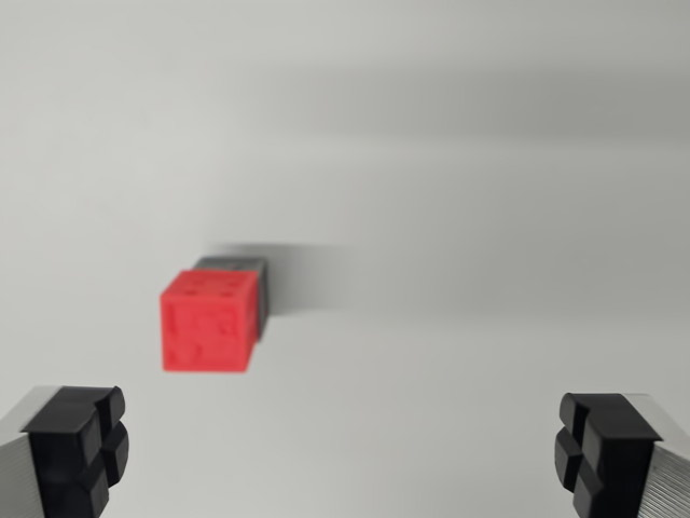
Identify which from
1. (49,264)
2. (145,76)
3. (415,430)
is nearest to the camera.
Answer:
(145,76)

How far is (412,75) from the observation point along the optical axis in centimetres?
41.9

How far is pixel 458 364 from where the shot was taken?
1.579 ft

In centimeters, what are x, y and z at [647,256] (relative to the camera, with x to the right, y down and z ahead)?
(24.6, -0.4, 46.0)

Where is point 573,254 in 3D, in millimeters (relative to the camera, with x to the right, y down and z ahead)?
(183, -6, 458)

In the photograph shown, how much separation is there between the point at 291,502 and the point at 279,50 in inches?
15.66

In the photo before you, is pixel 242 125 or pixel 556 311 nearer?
pixel 242 125

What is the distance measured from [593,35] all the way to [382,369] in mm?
315

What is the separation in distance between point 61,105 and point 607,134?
42.3cm

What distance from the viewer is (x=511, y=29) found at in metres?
0.41

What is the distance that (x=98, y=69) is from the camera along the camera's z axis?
414mm

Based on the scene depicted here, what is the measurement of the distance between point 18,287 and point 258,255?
0.20 metres

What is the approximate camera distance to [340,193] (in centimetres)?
44.1

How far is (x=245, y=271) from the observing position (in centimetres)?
40.8

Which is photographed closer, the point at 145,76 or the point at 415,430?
the point at 145,76

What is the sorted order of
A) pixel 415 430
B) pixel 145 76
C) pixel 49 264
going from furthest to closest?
pixel 415 430 > pixel 49 264 > pixel 145 76

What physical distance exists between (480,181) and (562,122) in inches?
3.02

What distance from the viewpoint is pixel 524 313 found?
18.53 inches

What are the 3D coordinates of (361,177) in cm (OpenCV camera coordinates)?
(0.7, -6.7, 43.8)

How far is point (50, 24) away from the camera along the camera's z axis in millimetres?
405

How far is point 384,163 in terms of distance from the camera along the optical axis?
0.44m

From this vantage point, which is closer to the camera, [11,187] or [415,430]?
[11,187]

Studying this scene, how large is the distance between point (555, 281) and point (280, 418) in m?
0.27
